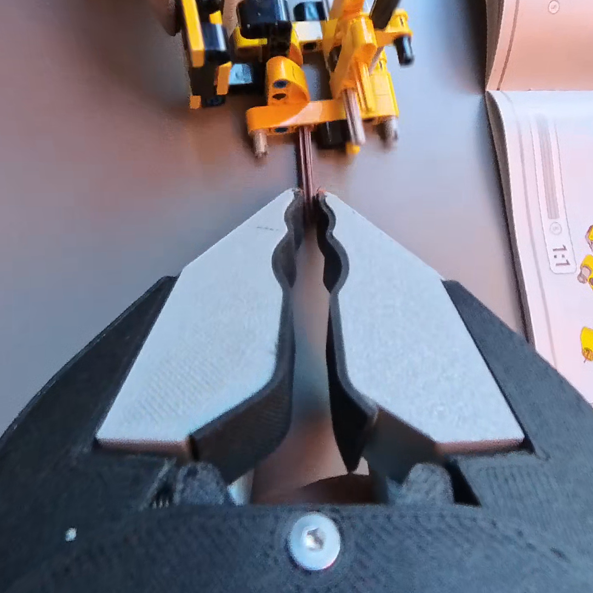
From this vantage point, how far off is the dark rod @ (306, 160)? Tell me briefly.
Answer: Looking through the camera, the dark rod @ (306, 160) is about 14.9 centimetres away.
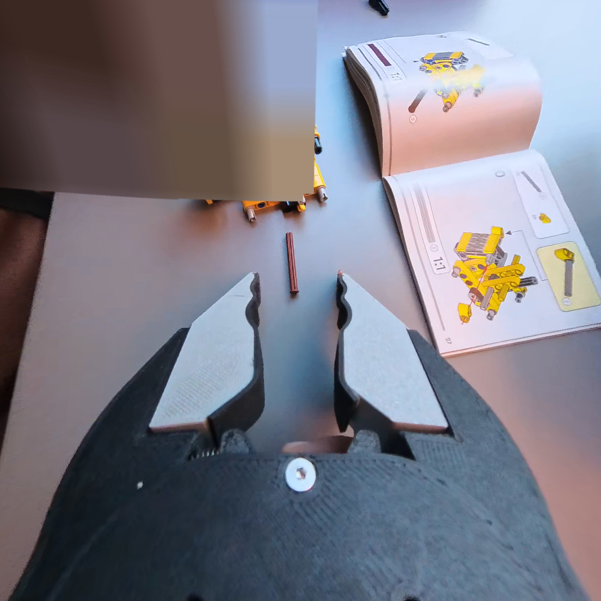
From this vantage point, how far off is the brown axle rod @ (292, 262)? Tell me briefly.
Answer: Looking through the camera, the brown axle rod @ (292, 262) is about 15.5 centimetres away.
